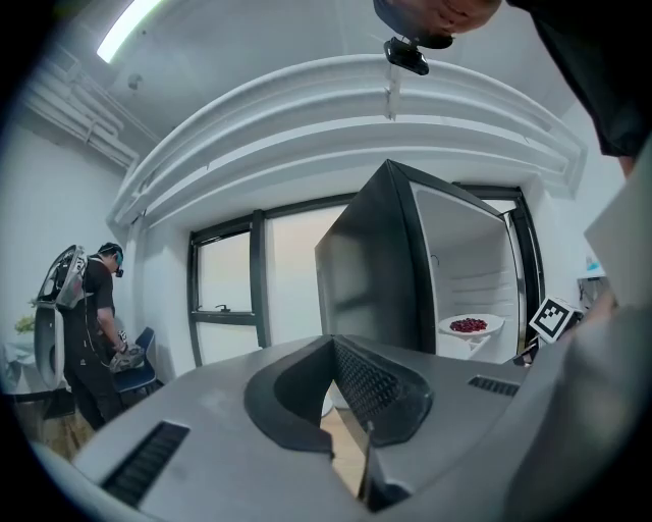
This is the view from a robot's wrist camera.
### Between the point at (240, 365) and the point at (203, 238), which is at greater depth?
point at (203, 238)

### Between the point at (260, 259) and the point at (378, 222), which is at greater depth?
point at (260, 259)

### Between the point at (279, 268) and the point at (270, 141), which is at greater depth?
point at (279, 268)

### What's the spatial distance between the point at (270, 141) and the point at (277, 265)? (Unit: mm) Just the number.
879

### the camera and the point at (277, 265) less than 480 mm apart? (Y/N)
N

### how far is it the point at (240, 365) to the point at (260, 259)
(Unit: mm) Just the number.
1166

